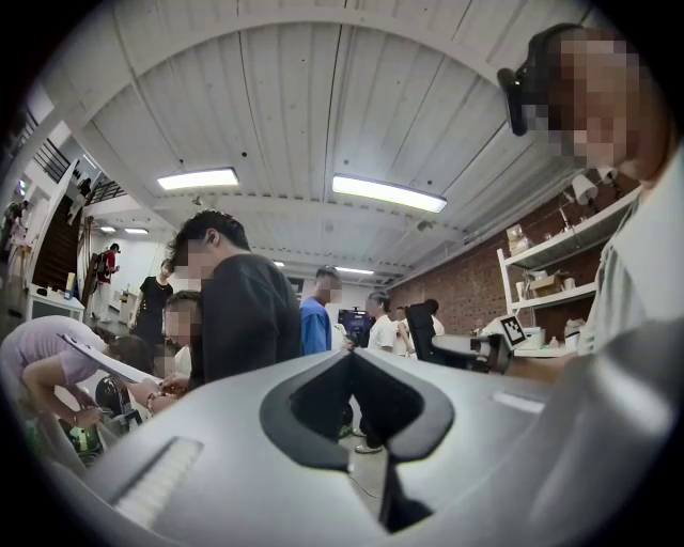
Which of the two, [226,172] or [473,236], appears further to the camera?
[473,236]

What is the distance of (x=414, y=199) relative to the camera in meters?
1.47

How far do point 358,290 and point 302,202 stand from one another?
307.4 cm

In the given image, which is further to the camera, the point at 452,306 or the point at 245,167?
the point at 452,306

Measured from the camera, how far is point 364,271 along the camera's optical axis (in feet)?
12.74

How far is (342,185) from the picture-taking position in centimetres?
140.9

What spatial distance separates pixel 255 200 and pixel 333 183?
139.9cm

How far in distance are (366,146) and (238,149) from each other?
138.0 centimetres

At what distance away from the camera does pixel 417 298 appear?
3.73 metres

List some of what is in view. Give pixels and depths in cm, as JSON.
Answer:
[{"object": "handset", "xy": [423, 333], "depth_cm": 24.4}]

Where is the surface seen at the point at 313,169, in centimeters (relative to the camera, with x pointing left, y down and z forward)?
(35.4, -118.3, 165.9)

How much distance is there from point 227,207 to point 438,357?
2.88 metres

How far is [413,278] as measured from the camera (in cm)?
403.6

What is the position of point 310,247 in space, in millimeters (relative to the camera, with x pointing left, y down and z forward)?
(782, -559, 3638)

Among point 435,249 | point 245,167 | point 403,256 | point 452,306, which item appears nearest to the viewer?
point 245,167

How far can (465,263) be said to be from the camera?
2.42 metres

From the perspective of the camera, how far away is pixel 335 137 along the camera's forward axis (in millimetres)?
1274

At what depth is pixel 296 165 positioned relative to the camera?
1.60 m
